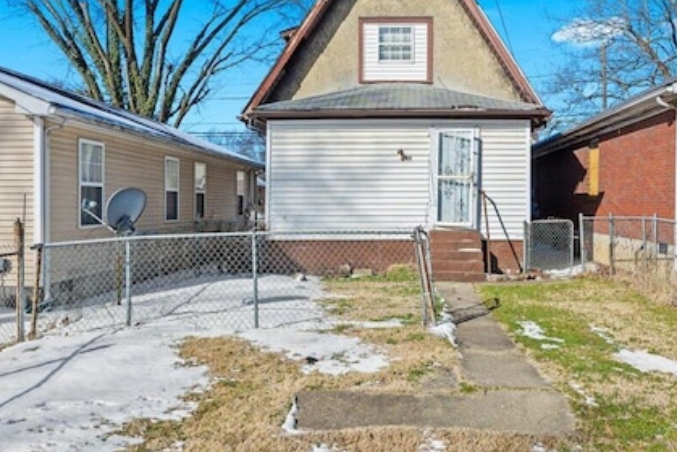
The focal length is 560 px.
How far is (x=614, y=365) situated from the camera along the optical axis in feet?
17.2

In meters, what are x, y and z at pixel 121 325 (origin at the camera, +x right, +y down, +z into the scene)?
(-2.67, 1.23, 7.27)

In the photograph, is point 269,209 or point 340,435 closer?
point 340,435

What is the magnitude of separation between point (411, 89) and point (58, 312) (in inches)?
314

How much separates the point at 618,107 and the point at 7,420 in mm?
13164

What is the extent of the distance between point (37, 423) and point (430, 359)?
10.8 feet

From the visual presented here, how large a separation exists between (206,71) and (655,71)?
22.9m

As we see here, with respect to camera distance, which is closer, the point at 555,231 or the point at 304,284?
the point at 304,284

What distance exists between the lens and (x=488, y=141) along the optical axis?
1144 cm

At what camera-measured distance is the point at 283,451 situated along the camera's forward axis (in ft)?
11.9

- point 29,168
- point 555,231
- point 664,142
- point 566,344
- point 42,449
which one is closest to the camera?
point 42,449

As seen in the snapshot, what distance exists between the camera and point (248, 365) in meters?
5.44

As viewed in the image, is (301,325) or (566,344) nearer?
(566,344)

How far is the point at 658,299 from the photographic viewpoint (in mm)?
8240

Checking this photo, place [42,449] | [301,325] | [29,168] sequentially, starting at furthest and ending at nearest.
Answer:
[29,168] → [301,325] → [42,449]

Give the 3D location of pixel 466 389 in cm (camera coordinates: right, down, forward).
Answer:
(107, 137, 464)

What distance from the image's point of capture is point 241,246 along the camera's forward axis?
46.4 feet

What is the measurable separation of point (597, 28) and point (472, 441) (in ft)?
99.5

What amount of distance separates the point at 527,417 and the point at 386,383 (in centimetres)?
123

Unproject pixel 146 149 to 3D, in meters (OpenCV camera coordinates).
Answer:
(-4.05, -1.64, 12.25)

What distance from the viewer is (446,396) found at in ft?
14.8

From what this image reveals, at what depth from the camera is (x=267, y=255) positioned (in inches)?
483

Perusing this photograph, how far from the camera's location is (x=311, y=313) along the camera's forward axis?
311 inches
